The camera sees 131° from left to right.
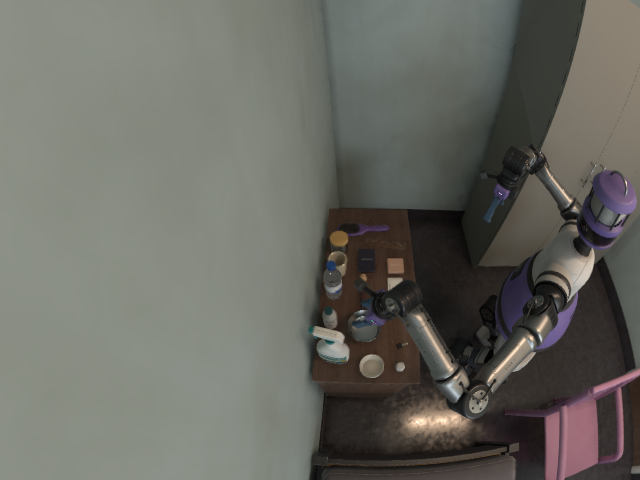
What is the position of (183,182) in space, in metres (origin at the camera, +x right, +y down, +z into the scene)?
(-0.124, -0.052, 0.231)

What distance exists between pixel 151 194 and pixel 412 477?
129.7cm

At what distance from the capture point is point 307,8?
73.4cm

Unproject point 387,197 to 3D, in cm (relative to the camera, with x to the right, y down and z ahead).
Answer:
(52.0, -32.7, 210.4)

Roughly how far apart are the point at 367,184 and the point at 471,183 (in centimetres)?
80.3

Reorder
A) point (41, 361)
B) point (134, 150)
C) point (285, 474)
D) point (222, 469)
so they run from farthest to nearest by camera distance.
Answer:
point (285, 474) → point (222, 469) → point (134, 150) → point (41, 361)

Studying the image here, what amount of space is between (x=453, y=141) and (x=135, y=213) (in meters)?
1.87

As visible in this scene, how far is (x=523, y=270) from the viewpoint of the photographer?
2.779 ft

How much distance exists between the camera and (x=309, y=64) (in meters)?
0.82

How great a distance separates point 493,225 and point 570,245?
1.01 meters

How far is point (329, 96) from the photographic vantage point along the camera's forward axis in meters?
1.44

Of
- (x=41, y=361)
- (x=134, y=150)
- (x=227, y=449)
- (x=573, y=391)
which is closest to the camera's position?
(x=41, y=361)

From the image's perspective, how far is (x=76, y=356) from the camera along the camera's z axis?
11.0cm

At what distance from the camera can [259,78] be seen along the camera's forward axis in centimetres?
39.6

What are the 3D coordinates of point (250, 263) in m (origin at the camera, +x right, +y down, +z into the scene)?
(-0.102, 0.035, 0.403)

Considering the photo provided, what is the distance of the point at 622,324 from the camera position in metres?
1.28

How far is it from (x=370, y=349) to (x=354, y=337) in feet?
0.24

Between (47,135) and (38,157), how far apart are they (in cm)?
1.3

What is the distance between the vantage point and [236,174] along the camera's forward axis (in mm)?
345

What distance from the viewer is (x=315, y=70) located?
94.2 centimetres

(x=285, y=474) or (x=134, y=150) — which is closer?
(x=134, y=150)

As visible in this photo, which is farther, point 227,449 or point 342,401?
point 342,401

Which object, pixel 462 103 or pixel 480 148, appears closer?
pixel 462 103
